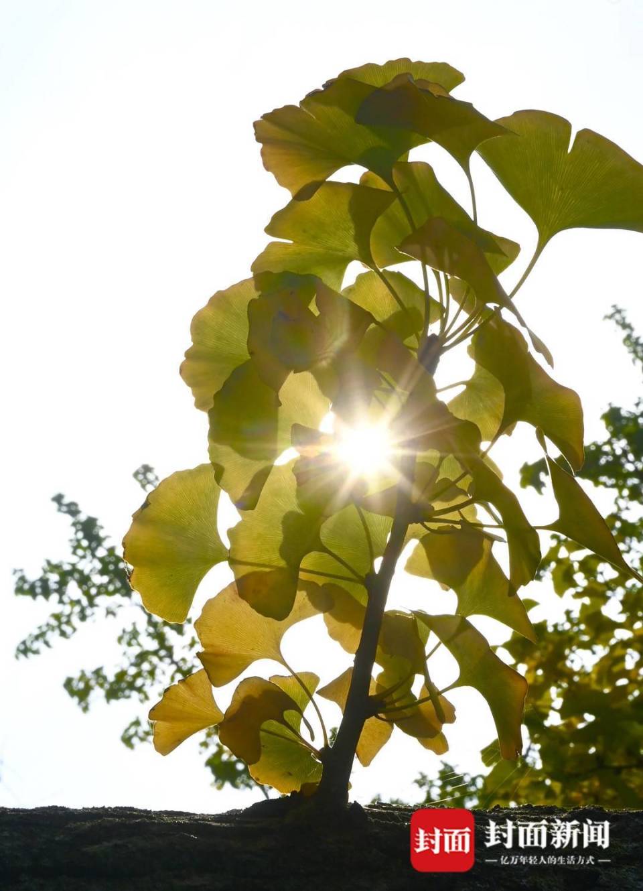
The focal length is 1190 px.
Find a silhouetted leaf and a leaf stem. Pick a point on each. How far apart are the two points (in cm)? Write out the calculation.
Silhouetted leaf: at (175, 540), depth ≈ 43.3 cm
Leaf stem: at (309, 699), depth ≈ 42.8 cm
Difference in the image plane ≈ 7.5 cm
Depth difference = 43.3 − 42.8 = 0.5 cm
Total distance = √(difference in the image plane² + depth difference²) = √(7.5² + 0.5²) = 7.5 cm
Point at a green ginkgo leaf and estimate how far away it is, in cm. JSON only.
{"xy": [327, 138], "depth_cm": 41.3}
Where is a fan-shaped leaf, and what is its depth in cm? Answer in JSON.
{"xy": [530, 388], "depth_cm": 39.0}
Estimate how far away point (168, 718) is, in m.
0.43
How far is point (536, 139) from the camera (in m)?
0.42
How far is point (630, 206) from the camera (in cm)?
42.4
